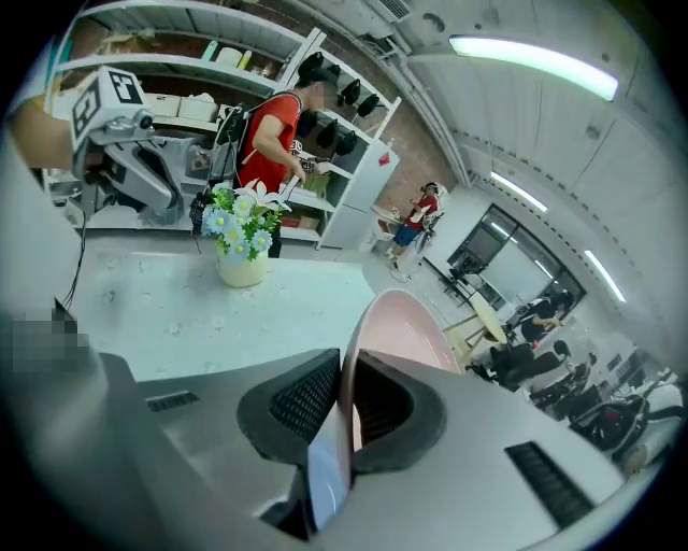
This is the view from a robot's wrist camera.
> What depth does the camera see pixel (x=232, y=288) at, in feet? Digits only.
1.0
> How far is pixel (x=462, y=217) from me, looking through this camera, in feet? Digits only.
13.2
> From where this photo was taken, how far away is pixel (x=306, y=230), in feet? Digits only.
6.7
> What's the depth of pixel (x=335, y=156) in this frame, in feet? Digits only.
6.0
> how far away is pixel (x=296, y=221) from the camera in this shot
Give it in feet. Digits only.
6.2
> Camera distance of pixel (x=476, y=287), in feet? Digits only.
10.2
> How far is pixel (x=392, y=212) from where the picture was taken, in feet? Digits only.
8.9
